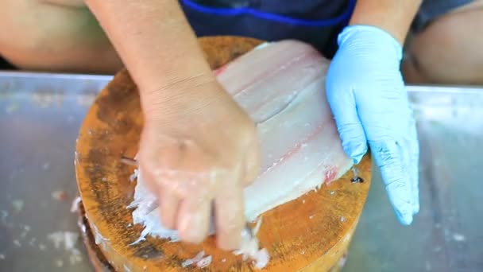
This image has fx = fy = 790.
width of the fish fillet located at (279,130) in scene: 15.1 cm
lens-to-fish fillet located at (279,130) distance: 75.8 cm
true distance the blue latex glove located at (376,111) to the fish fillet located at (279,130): 9.4 cm
